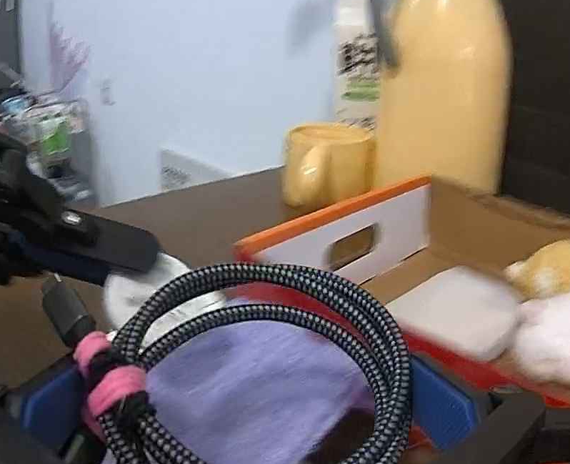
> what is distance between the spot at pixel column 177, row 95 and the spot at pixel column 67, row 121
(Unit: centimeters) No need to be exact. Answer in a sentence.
I'd say 63 cm.
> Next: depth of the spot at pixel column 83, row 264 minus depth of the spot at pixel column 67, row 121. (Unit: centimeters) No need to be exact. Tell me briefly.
Approximately -153 cm.
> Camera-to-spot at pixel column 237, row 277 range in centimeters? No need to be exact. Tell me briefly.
Looks like 16 cm.
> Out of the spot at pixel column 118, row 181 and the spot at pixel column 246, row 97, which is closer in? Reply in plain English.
The spot at pixel column 246, row 97, by the look of it.
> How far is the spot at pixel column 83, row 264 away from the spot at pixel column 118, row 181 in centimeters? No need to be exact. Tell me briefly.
About 162 cm.
